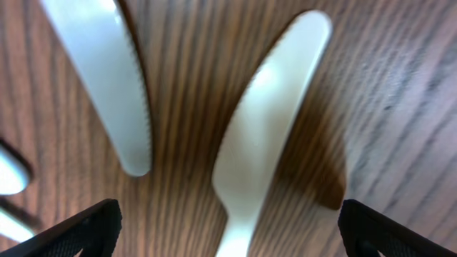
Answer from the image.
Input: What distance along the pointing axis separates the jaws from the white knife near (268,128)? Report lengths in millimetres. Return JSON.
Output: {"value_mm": 8}
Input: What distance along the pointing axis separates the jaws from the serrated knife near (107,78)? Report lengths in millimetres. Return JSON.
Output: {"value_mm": 14}
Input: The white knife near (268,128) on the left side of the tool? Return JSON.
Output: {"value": false}
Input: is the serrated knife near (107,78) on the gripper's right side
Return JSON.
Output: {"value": false}
